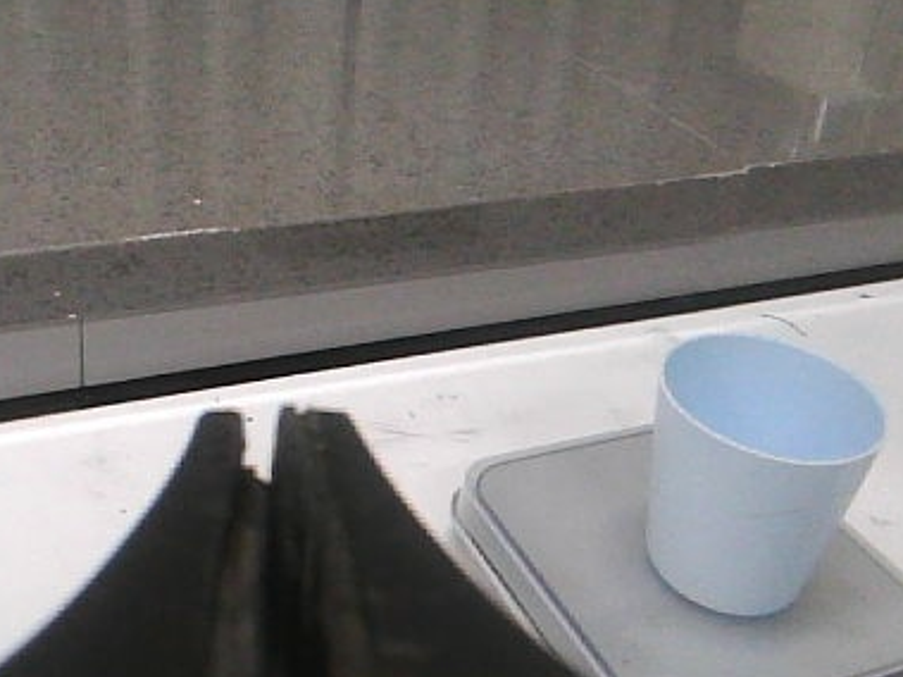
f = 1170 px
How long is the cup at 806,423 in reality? 10.1 cm.
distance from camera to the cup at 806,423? 42.9 cm.
